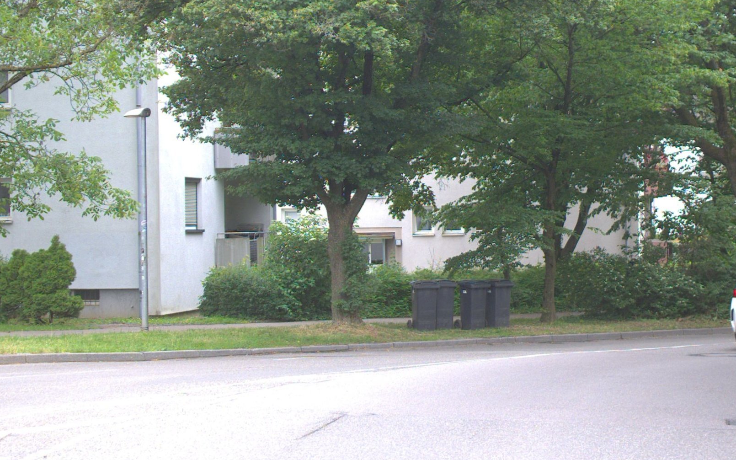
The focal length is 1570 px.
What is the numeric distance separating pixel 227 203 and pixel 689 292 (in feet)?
44.7

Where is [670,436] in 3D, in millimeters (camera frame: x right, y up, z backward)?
(2340, -1585, -12078)

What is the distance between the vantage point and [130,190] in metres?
32.3

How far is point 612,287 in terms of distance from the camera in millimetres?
32860

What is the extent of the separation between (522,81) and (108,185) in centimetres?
860

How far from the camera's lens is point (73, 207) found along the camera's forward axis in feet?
126

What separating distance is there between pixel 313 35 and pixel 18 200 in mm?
14832

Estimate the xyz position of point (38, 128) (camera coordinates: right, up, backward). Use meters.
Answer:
(-6.94, 2.12, -33.09)

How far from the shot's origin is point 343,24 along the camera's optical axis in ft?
74.5

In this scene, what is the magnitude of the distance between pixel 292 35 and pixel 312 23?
34cm

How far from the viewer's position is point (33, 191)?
38.6 metres

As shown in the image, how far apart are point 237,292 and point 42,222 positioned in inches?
210

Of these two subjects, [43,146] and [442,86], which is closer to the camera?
[442,86]

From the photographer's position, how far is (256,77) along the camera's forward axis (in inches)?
1068

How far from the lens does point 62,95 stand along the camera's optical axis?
38377mm

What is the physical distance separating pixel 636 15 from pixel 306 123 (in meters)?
8.23

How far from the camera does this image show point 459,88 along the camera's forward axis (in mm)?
25645

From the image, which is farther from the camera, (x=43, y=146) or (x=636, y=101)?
(x=43, y=146)

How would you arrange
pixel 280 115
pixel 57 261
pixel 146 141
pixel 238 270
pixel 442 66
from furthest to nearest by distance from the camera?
pixel 238 270 → pixel 146 141 → pixel 57 261 → pixel 442 66 → pixel 280 115

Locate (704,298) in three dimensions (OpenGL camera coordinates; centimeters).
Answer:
(723, -145, -3353)

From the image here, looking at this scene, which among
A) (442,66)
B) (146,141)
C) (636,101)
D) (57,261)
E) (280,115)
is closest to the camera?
(280,115)

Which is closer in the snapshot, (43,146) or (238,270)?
(43,146)

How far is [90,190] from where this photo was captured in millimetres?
32947
